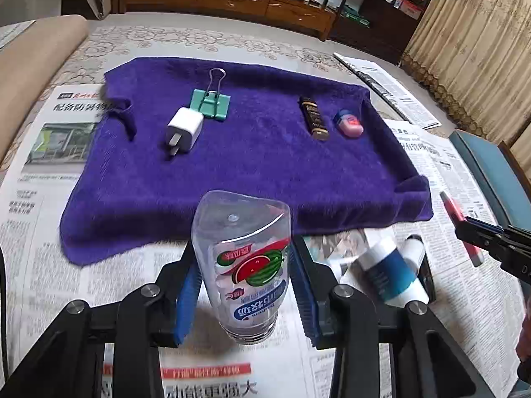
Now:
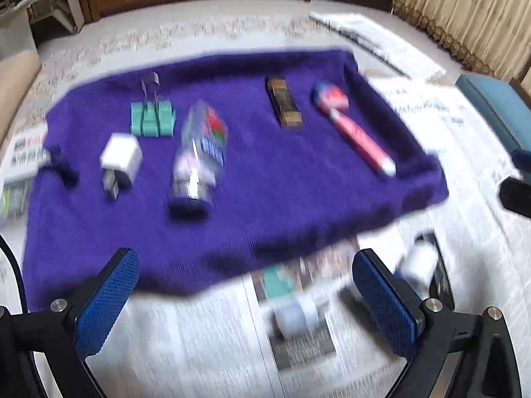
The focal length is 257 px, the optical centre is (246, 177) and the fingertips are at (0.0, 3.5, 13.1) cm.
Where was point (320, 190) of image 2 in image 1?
[339, 187]
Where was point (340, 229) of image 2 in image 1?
[357, 215]
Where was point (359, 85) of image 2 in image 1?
[373, 117]
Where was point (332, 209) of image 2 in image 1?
[355, 197]
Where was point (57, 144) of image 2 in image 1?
[126, 99]
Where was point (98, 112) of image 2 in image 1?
[156, 85]
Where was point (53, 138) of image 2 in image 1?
[119, 93]
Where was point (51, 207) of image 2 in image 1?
[117, 148]
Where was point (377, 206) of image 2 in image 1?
[382, 204]
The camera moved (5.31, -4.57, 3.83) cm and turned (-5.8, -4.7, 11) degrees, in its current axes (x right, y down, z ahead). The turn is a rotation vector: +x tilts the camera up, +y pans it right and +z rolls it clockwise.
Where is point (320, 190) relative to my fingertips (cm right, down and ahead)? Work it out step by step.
Match in image 1: (339, 187)
Lens distortion: small
Without the rotation = (339, 187) rotated by (5.8, 4.7, -11) degrees = (362, 140)
Parallax in y = 140 - 190 = -50 px
Pixels from centre = 140 - 177 = -37 px
Depth = (focal length * move down - pixels from centre * move ahead) / parallax = (257 * (-4.57) - (-37) * 3.83) / (-50) = (-1174.49 - (-141.71)) / (-50) = -1032.78 / (-50) = 20.7 cm
Right of the camera: about 6.2 cm
Down from the camera: about 1.0 cm
From the fingertips = (right, down, depth) - fingertips = (6.2, 1.0, 20.7) - (0.0, 3.5, 13.1) = (6.2, -2.5, 7.6) cm
If I closed now, would that point be between the fingertips? no
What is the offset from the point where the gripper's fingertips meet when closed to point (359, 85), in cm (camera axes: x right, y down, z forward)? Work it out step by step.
Match in image 1: (373, 117)
Lens distortion: too large to triangulate
Depth: about 26.1 cm
Right of the camera: about 13.0 cm
Down from the camera: about -10.7 cm
From the fingertips = (right, down, depth) - fingertips = (13.0, -10.7, 26.1) - (0.0, 3.5, 13.1) = (13.0, -14.2, 13.0) cm
If I closed now, would that point be between the fingertips? no
